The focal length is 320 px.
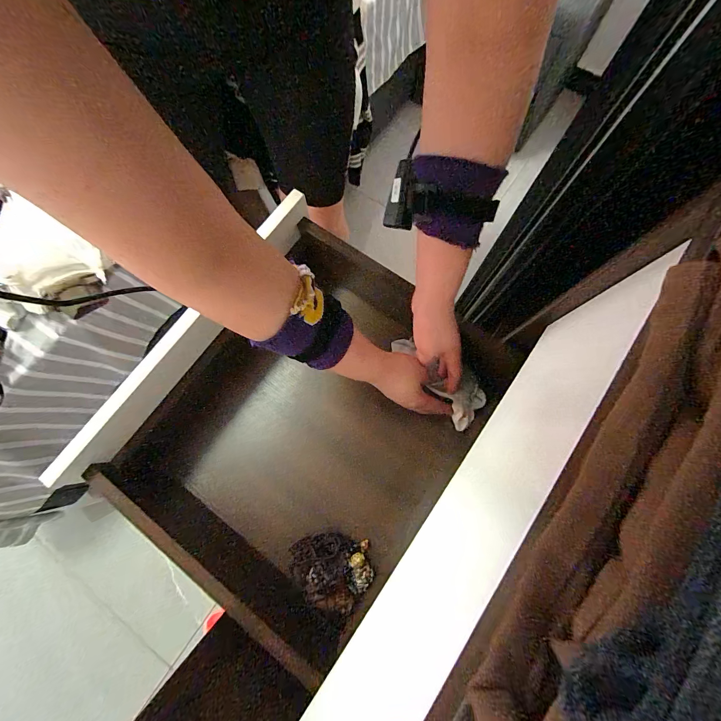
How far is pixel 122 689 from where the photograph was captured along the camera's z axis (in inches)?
38.40

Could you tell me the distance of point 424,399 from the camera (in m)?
0.433

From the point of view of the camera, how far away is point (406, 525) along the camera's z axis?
46.5cm

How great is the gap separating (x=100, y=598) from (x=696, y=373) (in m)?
1.579

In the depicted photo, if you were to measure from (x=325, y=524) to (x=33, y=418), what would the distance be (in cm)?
70.1

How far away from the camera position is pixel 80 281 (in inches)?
24.68

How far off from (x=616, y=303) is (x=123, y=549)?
1641 mm

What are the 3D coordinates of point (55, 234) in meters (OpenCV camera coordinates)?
(-0.582, -0.242, 0.609)

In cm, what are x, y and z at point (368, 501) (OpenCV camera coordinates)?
(1.2, 21.4, 48.5)

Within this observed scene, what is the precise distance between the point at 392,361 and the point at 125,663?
4.572 feet

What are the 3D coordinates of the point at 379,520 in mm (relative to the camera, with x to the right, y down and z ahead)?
(28, 238, 472)

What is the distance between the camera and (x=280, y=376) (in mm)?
539

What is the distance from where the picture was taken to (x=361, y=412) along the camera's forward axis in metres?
0.525

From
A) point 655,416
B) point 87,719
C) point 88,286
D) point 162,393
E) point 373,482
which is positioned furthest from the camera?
point 87,719

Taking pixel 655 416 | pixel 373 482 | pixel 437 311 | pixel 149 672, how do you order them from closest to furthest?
1. pixel 655 416
2. pixel 437 311
3. pixel 373 482
4. pixel 149 672

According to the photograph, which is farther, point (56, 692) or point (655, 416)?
point (56, 692)

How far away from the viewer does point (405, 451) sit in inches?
19.84

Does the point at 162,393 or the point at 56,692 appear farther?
the point at 56,692

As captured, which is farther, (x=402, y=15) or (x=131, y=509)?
(x=402, y=15)

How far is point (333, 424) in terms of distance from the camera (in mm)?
521

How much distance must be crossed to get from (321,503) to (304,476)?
0.049 metres

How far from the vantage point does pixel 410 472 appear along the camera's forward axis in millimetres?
492

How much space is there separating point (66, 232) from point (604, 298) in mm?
871
